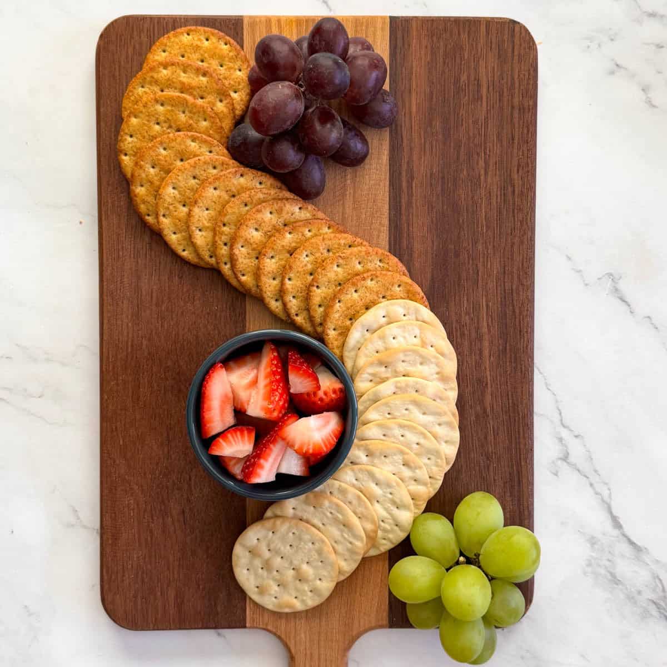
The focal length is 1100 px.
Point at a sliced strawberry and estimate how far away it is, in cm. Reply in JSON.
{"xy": [216, 402], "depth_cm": 53.9}
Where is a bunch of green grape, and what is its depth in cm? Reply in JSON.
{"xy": [466, 576], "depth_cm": 54.7}
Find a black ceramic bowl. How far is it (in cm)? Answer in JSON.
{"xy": [281, 481], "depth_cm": 55.4}
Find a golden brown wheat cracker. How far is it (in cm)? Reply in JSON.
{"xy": [209, 56], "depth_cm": 57.5}
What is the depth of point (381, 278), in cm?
57.1
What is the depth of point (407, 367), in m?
0.57
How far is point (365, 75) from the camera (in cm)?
54.9
